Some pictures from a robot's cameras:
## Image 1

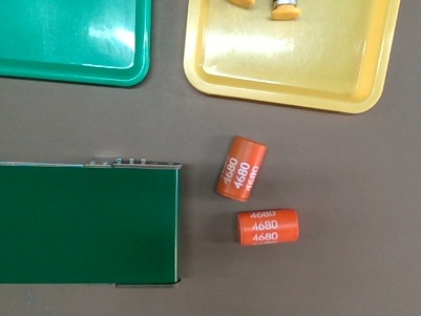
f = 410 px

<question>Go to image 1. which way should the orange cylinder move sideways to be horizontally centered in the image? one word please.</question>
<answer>Left.</answer>
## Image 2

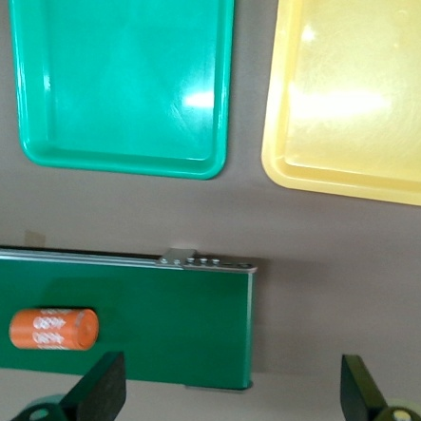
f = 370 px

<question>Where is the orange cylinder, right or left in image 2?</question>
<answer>Left.</answer>
